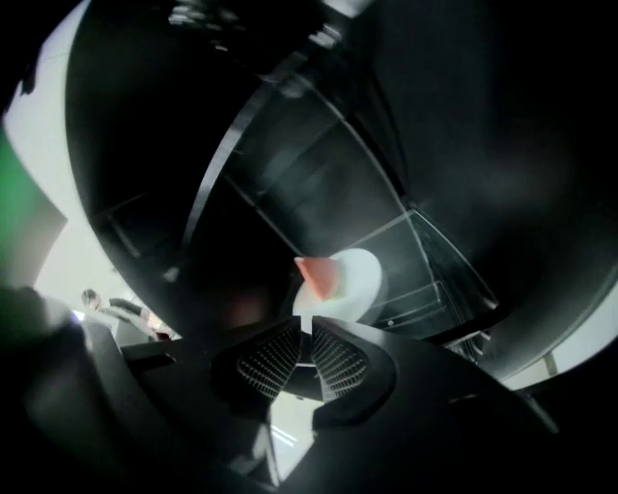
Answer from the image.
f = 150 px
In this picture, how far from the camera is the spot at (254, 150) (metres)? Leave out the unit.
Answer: 0.264
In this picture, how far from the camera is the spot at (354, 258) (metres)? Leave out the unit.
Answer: 0.236
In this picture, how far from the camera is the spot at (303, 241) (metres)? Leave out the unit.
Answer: 0.374
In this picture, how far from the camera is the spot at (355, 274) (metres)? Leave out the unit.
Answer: 0.214
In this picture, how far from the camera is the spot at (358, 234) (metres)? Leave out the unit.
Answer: 0.329
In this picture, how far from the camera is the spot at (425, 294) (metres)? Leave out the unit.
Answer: 0.386
